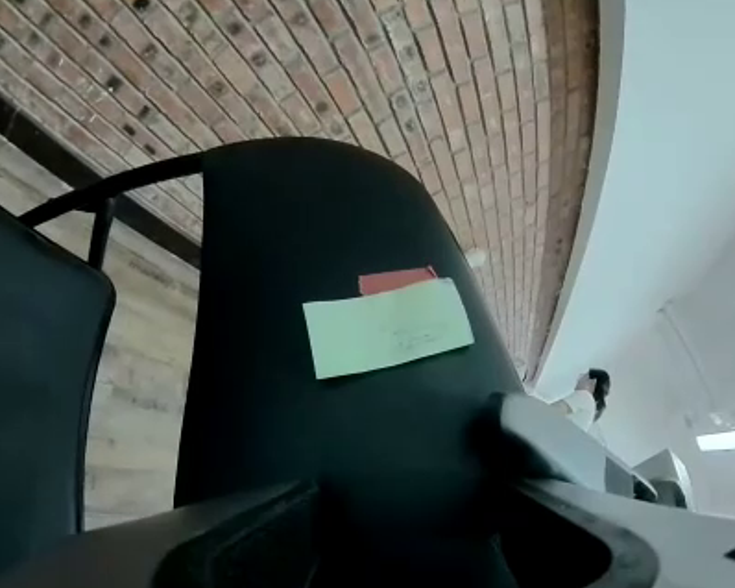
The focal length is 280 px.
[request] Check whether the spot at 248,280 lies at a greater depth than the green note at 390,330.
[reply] yes
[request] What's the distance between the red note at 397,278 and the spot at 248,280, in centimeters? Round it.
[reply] roughly 8 centimeters
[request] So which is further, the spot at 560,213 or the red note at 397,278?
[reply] the spot at 560,213
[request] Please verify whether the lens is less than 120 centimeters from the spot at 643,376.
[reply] no
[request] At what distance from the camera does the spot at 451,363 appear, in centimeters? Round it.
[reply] roughly 12 centimeters
